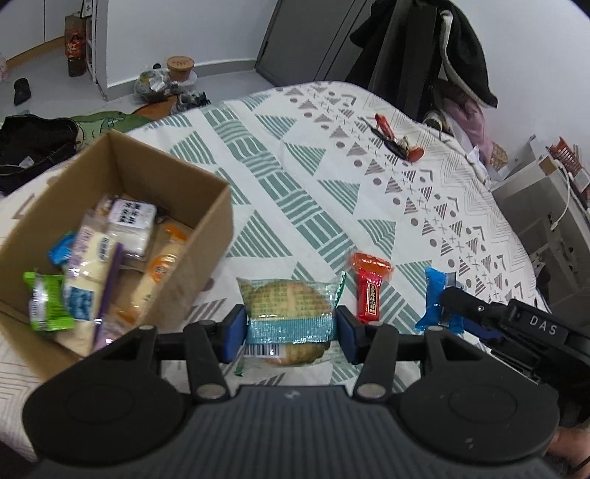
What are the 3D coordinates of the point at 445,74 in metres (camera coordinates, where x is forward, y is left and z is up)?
(0.681, -0.516, 0.574)

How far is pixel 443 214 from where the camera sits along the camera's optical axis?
18.11 inches

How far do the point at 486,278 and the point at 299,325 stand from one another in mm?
444

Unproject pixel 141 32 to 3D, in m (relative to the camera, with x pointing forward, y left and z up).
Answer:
(0.780, 0.646, 0.924)

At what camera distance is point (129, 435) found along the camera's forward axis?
0.129ft

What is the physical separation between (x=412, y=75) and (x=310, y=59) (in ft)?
2.755

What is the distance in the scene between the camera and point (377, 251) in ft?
1.170

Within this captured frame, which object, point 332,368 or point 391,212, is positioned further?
point 391,212

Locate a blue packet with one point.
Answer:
(435, 295)

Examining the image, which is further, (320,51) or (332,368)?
(320,51)

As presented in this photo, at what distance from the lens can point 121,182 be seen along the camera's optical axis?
0.263m

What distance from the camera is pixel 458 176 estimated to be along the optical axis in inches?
21.19

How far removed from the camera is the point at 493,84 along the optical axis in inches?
26.05

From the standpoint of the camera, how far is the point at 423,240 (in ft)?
1.305

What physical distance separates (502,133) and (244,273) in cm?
105.0

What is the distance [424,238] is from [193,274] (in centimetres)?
35.3

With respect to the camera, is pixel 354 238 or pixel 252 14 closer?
pixel 354 238

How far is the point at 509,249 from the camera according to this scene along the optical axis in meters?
0.485
